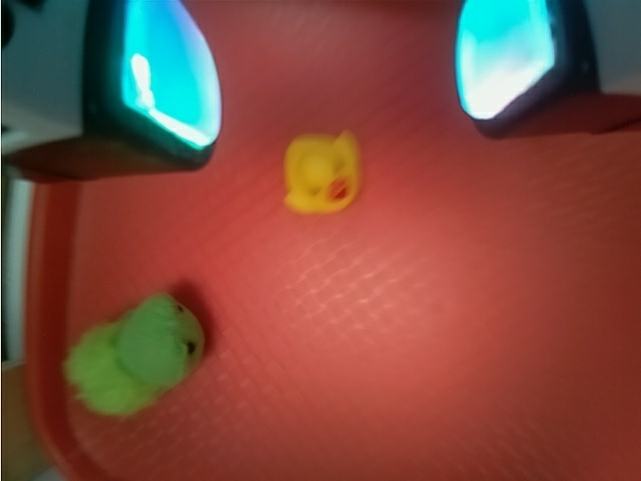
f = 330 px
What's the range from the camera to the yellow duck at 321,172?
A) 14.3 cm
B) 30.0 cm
A

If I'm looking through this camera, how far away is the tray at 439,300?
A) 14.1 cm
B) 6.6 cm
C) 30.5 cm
A

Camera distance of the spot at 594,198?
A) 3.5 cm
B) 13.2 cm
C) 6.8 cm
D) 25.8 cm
B

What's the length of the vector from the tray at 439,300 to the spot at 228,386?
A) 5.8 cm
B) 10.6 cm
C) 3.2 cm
B

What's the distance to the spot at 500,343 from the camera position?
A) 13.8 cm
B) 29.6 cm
A

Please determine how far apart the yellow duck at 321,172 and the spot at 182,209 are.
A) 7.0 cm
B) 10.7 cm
A

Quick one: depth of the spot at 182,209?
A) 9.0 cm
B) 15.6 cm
B

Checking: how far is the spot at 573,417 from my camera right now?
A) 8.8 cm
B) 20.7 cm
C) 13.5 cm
C

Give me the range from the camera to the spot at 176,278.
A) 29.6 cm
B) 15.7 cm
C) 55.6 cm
B

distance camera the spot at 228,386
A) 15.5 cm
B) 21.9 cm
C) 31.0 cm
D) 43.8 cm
A

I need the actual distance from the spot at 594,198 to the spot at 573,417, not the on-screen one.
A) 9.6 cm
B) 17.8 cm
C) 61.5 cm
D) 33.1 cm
A

